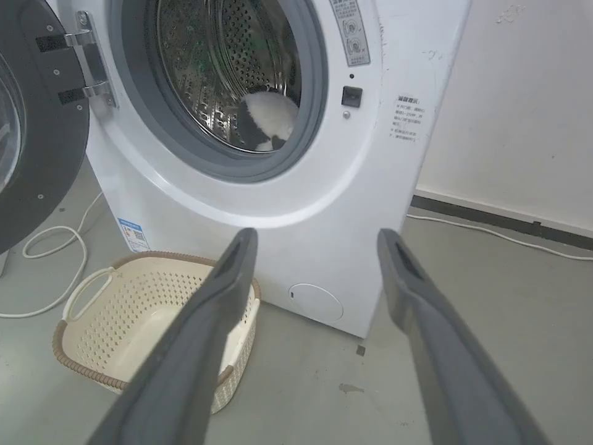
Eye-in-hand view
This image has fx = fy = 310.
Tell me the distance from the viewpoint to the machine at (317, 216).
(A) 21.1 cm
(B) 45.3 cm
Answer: B
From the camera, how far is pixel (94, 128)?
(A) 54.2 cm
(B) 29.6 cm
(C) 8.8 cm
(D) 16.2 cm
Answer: A
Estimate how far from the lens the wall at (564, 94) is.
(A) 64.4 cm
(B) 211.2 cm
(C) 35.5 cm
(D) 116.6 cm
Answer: A
